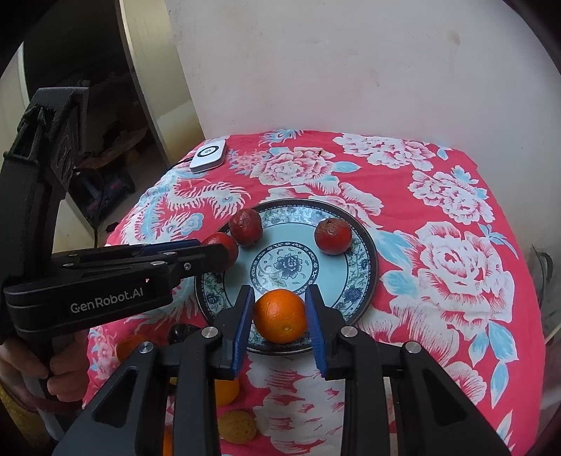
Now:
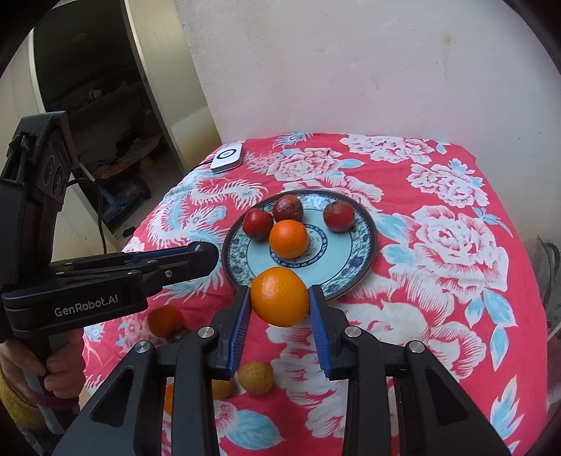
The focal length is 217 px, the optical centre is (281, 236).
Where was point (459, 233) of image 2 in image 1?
[466, 256]
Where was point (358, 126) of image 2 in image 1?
[352, 126]
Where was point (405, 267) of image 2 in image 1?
[408, 300]
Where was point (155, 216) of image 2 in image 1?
[129, 221]
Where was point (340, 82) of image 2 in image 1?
[336, 76]
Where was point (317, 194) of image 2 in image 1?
[307, 205]
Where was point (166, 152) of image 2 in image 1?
[152, 144]
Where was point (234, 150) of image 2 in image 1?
[216, 147]
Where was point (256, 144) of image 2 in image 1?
[241, 140]
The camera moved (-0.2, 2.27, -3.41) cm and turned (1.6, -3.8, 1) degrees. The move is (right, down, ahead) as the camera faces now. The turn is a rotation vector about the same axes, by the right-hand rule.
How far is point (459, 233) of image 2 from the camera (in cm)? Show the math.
In image 1: (466, 256)
Lens distortion: too large to triangulate
Depth: about 17.0 cm
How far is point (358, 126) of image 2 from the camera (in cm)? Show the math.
In image 1: (352, 126)
Lens distortion: too large to triangulate
Depth: about 36.5 cm
